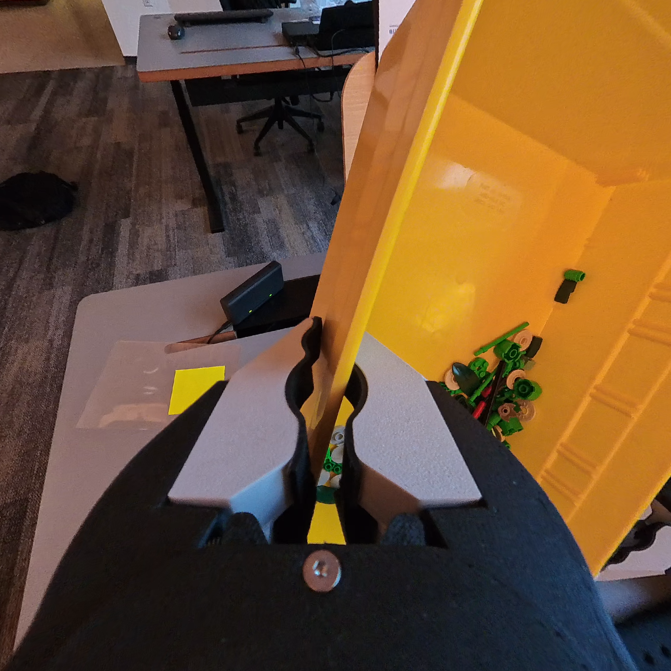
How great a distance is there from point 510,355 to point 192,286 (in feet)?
1.88

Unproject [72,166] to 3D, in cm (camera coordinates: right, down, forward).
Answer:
(-180.5, -114.7, 221.8)

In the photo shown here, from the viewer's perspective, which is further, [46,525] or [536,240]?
[46,525]

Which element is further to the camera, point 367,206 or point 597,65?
point 597,65

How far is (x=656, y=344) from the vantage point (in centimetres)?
19.0

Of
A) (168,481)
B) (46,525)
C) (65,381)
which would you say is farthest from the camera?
(65,381)

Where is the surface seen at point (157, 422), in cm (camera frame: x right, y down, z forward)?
(-26.3, 13.1, 46.2)

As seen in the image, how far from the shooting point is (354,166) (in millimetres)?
153

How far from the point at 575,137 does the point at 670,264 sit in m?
0.09

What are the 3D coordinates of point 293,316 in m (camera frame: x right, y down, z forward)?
(-0.076, -0.033, 0.587)

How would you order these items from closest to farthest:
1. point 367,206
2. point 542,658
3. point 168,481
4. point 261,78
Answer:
point 542,658 < point 168,481 < point 367,206 < point 261,78

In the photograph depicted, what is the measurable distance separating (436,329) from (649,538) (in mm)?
308

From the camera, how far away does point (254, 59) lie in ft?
4.13

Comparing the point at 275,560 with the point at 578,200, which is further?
the point at 578,200

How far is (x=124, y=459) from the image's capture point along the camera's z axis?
1.409 feet

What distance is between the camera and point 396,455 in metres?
0.07

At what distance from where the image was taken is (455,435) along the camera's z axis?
77 mm

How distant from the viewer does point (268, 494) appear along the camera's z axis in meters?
0.07

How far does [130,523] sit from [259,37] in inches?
75.17

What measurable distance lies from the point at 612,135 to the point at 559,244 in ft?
0.20

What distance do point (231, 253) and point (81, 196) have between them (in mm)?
1143

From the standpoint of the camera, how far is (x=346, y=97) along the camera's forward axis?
0.40m

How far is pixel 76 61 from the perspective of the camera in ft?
11.08
